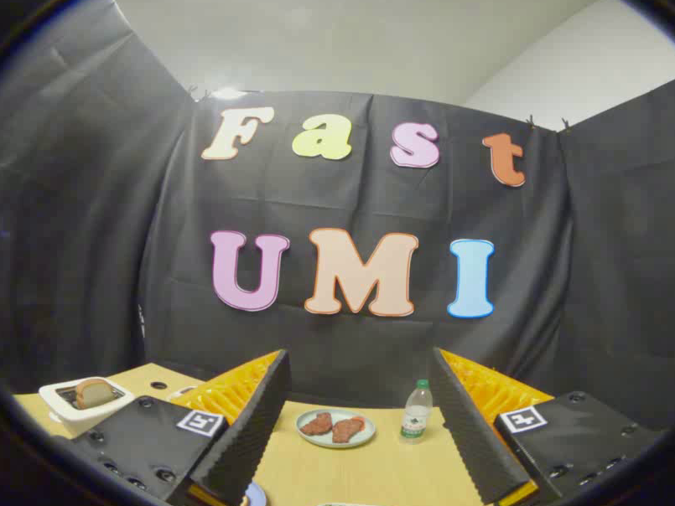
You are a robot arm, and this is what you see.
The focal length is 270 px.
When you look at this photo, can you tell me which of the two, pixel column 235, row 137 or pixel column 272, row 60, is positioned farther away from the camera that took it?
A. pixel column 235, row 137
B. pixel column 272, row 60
B
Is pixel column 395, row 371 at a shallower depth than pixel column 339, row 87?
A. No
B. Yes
B
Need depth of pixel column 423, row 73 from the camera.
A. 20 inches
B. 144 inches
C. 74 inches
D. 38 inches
C
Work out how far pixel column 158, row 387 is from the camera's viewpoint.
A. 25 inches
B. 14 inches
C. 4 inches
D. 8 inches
A
